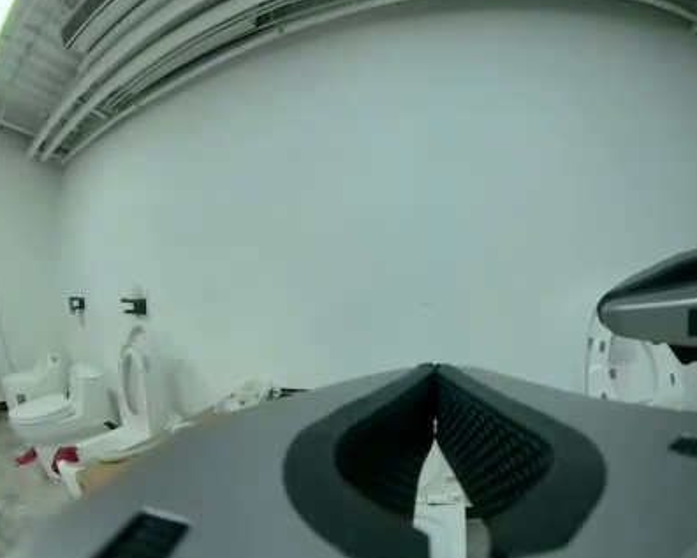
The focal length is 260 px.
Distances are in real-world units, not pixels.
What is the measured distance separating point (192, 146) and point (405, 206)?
54.71 inches

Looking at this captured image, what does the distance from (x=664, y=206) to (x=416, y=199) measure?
1106 mm

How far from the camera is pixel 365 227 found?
1.066 metres

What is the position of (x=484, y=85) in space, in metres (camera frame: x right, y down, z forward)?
(0.556, -0.848, 0.856)

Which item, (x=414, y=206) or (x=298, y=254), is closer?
(x=414, y=206)

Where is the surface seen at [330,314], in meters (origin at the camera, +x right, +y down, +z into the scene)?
(-0.077, 0.145, 1.128)

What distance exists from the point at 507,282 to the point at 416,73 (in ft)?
3.388

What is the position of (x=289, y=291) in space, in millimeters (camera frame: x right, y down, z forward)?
(-256, 55, 1199)

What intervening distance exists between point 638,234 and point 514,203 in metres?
0.558

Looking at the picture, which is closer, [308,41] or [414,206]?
[414,206]

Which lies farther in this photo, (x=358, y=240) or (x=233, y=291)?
(x=233, y=291)

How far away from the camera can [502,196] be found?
2.811 ft

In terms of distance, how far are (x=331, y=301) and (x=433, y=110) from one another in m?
0.929

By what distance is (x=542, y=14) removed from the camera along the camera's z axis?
2.295ft

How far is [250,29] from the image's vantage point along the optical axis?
48.16 inches

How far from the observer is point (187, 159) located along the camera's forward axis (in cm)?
149.7

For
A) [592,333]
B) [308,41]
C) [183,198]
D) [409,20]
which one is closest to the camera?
[592,333]

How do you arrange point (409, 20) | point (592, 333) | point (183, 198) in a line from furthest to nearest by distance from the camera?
point (183, 198) > point (409, 20) > point (592, 333)

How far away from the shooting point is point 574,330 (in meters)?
0.767

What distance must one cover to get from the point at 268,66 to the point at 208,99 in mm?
470

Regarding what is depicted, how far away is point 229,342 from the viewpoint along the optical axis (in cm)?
133.7

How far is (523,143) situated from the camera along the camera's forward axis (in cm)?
81.1

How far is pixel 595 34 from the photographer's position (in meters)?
0.596
